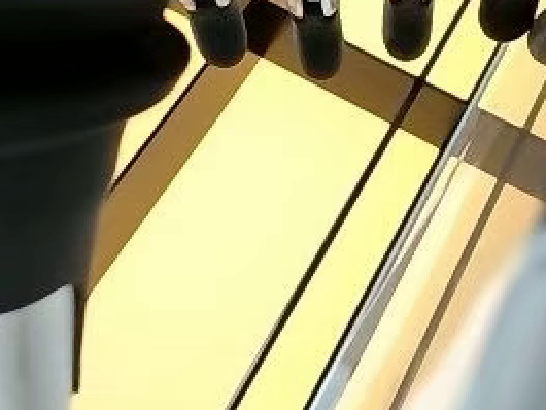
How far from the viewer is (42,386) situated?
0.251ft

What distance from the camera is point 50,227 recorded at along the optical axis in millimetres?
67

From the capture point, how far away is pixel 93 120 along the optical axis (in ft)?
0.20

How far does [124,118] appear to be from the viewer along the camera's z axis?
0.07 m

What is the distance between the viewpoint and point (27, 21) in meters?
0.06

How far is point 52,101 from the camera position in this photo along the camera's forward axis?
0.06 meters

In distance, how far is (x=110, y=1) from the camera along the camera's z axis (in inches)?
2.36

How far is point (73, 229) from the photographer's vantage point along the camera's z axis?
0.228 ft
